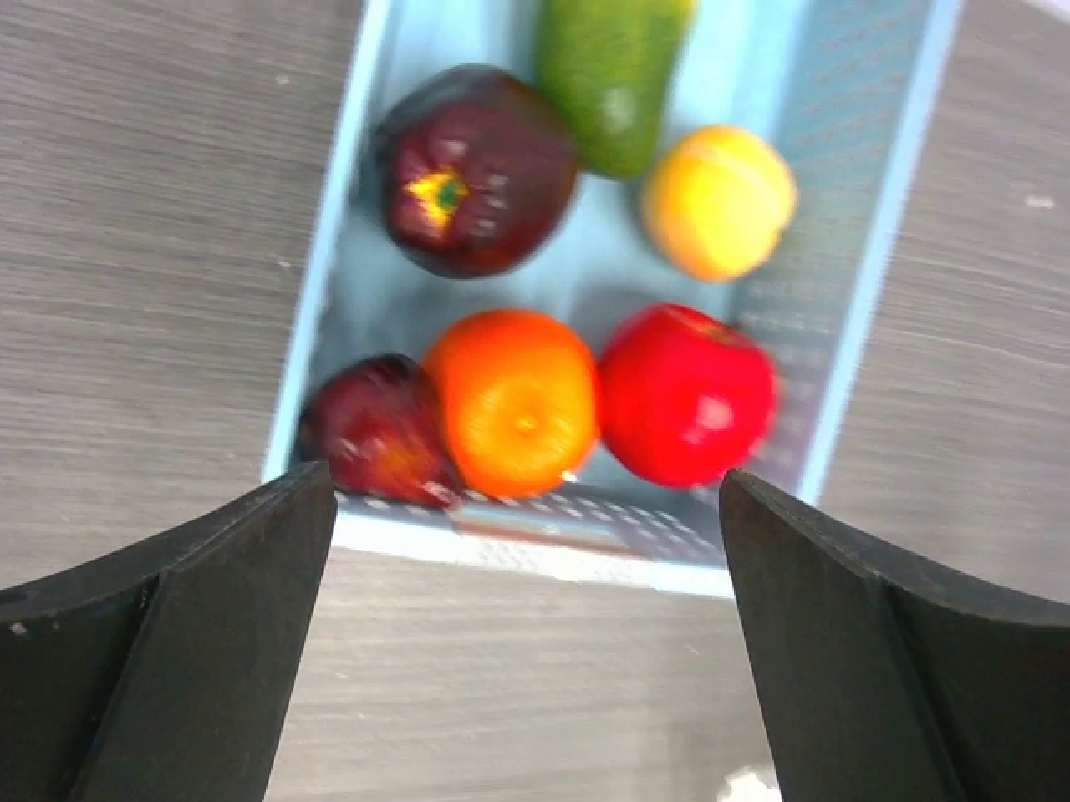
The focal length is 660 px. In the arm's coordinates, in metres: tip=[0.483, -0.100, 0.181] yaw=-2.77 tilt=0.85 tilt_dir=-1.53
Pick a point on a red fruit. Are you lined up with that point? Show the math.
Red fruit: pixel (689, 388)
Going straight down, the gripper lands at: (443, 425)
Error right in the picture ≈ 0.096 m
Error up in the picture ≈ 0.011 m
Picture right, in the arm's axes = (cos(yaw), sin(yaw)) = (cos(-2.77), sin(-2.77)) = (-0.932, -0.363)
Picture up, in the arm's axes = (-sin(yaw), cos(yaw)) = (0.363, -0.932)
Move = error right × picture right + error up × picture up = 0.096 × (-0.932, -0.363) + 0.011 × (0.363, -0.932) = (-0.085, -0.045) m
Goal = tip + move = (0.483, -0.100) + (-0.085, -0.045) = (0.398, -0.145) m
Length of the move = √((-0.085)² + (-0.045)²) = 0.096 m
Lined up (within 0.02 m)? 0.096 ≥ 0.02, so no
